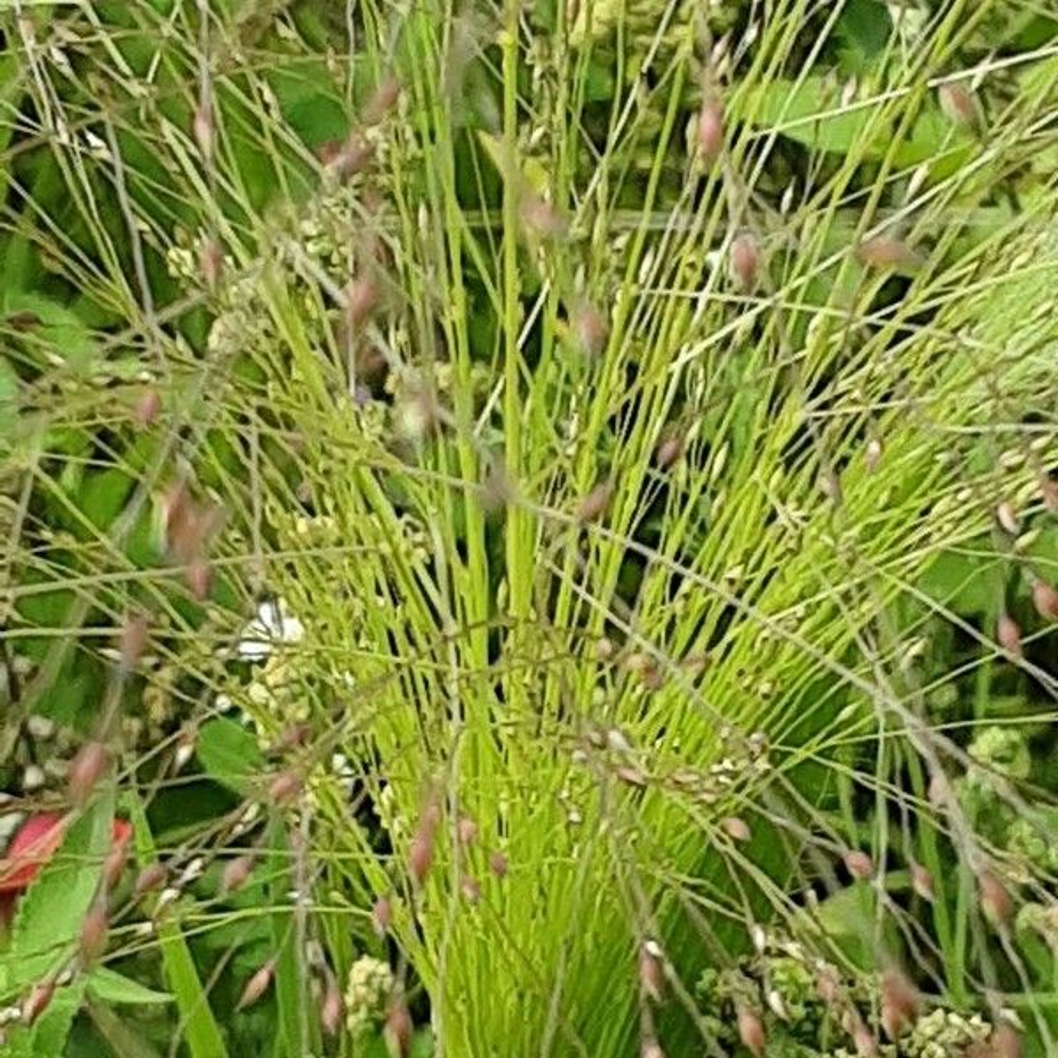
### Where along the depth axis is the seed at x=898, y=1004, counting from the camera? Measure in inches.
16.9 inches

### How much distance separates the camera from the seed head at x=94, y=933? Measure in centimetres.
43.9 centimetres

